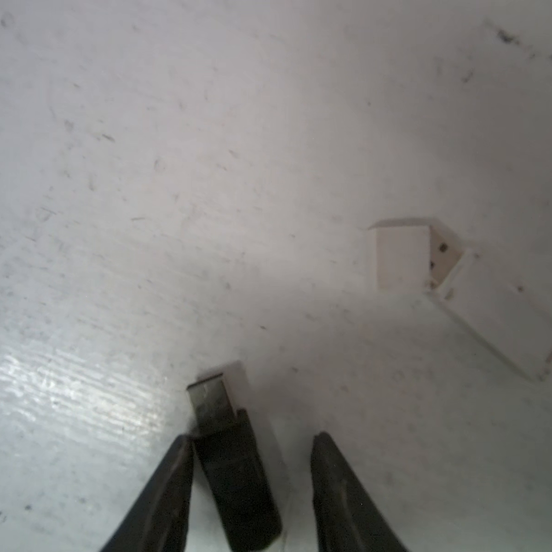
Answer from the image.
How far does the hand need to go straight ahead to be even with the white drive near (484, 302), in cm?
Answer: 1.5 cm
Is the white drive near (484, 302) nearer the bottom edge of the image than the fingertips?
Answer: no
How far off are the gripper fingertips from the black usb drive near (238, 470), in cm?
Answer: 0.7 cm
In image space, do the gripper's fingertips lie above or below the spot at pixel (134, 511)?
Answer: above
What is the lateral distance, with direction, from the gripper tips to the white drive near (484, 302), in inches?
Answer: right: 2.6 in
